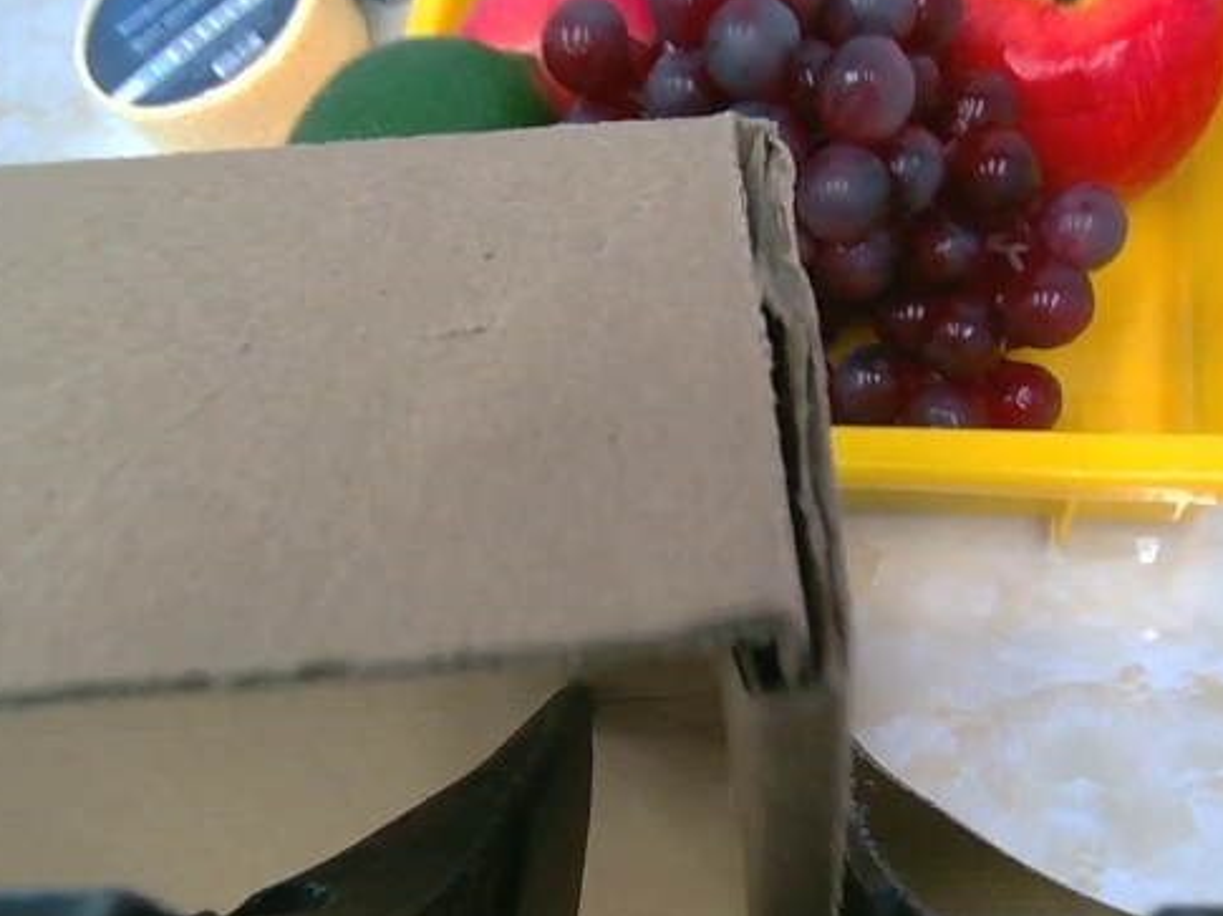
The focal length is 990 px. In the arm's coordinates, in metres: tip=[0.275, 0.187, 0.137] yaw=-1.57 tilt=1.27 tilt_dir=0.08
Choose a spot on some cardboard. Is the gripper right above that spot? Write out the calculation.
Cardboard: at (313, 452)
Spot straight below the gripper: (683, 707)
Error right in the image ≈ -0.009 m
Error up in the image ≈ 0.001 m
Image right, in the arm's axes = (cos(yaw), sin(yaw)) = (cos(-1.57), sin(-1.57)) = (0.001, -1.000)
Image up, in the arm's axes = (-sin(yaw), cos(yaw)) = (1.000, 0.001)
Move = error right × image right + error up × image up = -0.009 × (0.001, -1.000) + 0.001 × (1.000, 0.001) = (0.001, 0.009) m
New position = tip + move = (0.275, 0.187) + (0.001, 0.009) = (0.276, 0.196) m
Length of the move = √(0.001² + 0.009²) = 0.009 m
Lined up (within 0.02 m)? 0.009 < 0.02, so yes
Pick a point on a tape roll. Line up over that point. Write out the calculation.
Tape roll: at (208, 54)
Spot straight below the gripper: (683, 707)
Error right in the image ≈ -0.199 m
Error up in the image ≈ 0.270 m
Image right, in the arm's axes = (cos(yaw), sin(yaw)) = (cos(-1.57), sin(-1.57)) = (0.001, -1.000)
Image up, in the arm's axes = (-sin(yaw), cos(yaw)) = (1.000, 0.001)
Move = error right × image right + error up × image up = -0.199 × (0.001, -1.000) + 0.270 × (1.000, 0.001) = (0.270, 0.199) m
New position = tip + move = (0.275, 0.187) + (0.270, 0.199) = (0.545, 0.386) m
Length of the move = √(0.270² + 0.199²) = 0.335 m
Lined up before the move (within 0.02 m)? 0.335 ≥ 0.02, so no
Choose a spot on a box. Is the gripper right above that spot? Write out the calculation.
Box: at (1204, 374)
Spot straight below the gripper: (683, 707)
Error right in the image ≈ 0.112 m
Error up in the image ≈ 0.109 m
Image right, in the arm's axes = (cos(yaw), sin(yaw)) = (cos(-1.57), sin(-1.57)) = (0.001, -1.000)
Image up, in the arm's axes = (-sin(yaw), cos(yaw)) = (1.000, 0.001)
Move = error right × image right + error up × image up = 0.112 × (0.001, -1.000) + 0.109 × (1.000, 0.001) = (0.109, -0.112) m
New position = tip + move = (0.275, 0.187) + (0.109, -0.112) = (0.384, 0.075) m
Length of the move = √(0.109² + (-0.112)²) = 0.156 m
Lined up (within 0.02 m)? 0.156 ≥ 0.02, so no
